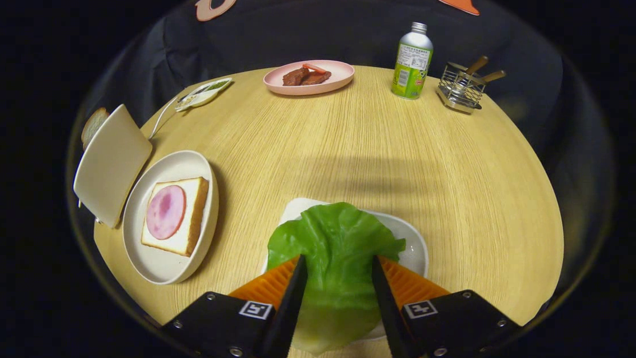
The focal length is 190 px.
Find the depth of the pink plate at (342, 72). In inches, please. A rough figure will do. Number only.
15

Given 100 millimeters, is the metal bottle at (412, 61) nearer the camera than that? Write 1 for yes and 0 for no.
0

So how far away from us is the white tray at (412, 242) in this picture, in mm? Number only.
149

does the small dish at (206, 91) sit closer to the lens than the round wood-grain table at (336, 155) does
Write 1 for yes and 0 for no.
0

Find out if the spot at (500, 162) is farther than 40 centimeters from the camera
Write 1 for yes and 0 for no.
0

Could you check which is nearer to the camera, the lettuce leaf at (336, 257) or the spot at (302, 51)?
lettuce leaf at (336, 257)

